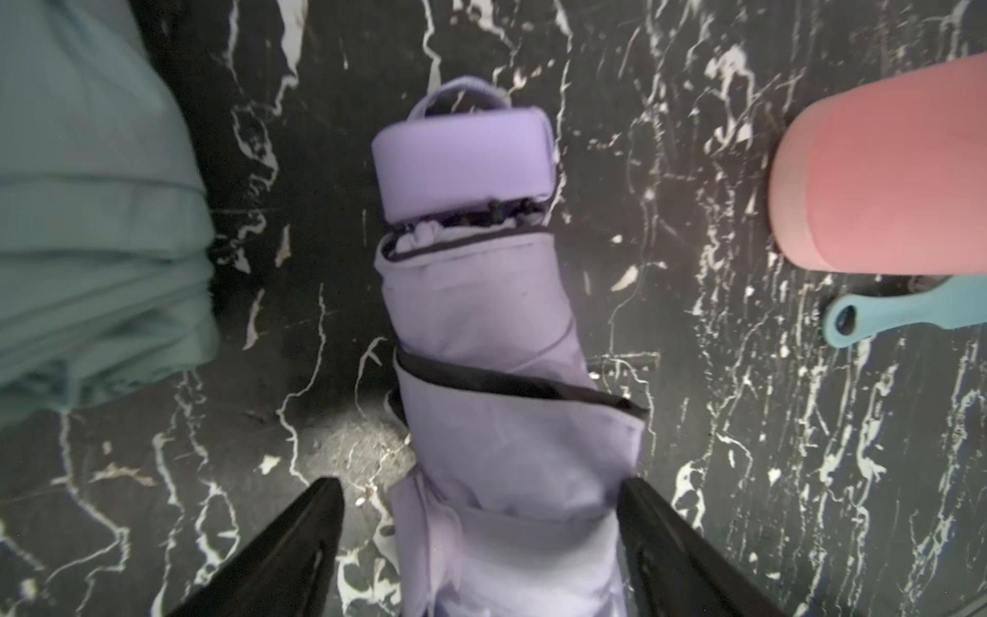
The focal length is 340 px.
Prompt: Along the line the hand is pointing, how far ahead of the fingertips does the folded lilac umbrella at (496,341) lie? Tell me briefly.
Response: The folded lilac umbrella at (496,341) is 0.011 meters ahead.

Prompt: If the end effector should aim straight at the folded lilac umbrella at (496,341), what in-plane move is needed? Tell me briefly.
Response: 0.003 meters to the right and 0.040 meters up should do it.

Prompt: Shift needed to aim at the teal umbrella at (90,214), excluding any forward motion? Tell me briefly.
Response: It needs 0.062 meters to the left and 0.075 meters up.

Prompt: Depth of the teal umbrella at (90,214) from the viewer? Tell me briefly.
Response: The camera is 0.054 meters from the teal umbrella at (90,214).

